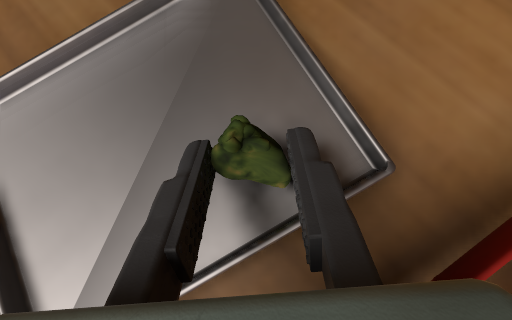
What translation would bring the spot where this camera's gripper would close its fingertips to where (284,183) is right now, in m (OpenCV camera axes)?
(0.015, 0.024, -0.016)

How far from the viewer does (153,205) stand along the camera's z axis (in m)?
0.086

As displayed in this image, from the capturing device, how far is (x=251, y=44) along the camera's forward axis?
0.154 m

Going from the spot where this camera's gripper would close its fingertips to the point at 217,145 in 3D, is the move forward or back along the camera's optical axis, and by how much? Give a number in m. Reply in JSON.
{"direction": "back", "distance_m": 0.022}

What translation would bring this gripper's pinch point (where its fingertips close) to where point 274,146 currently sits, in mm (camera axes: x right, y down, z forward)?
(10, 8, -21)

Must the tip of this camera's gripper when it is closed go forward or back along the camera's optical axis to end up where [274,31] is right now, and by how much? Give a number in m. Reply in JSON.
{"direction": "forward", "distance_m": 0.020}

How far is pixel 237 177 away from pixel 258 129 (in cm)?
2.4

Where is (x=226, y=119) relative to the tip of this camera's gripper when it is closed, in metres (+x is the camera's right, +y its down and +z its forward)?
(-0.014, -0.009, 0.012)

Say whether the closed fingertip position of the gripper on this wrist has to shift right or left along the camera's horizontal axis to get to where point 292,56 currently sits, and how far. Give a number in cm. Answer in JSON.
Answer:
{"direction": "right", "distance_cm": 2.3}

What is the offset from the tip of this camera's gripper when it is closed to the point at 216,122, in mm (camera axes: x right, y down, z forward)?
(-20, -7, 13)

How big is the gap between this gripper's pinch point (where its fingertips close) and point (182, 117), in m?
0.044

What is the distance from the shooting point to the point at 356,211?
0.438 feet

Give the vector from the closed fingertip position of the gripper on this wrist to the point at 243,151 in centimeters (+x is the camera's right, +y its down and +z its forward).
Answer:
(-0.3, 1.0, -2.4)

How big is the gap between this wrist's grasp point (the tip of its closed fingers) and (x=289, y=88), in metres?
0.036

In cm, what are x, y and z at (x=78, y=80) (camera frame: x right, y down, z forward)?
(-10.9, -4.9, 16.2)

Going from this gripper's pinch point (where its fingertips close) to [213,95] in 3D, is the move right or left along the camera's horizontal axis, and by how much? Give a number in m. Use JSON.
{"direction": "left", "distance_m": 0.022}

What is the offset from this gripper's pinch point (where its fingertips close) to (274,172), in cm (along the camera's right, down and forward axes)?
(1.0, 1.9, -2.1)

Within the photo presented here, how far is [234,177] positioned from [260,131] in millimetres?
24

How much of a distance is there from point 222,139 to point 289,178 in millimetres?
35

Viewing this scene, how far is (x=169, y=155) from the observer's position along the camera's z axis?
0.146 meters
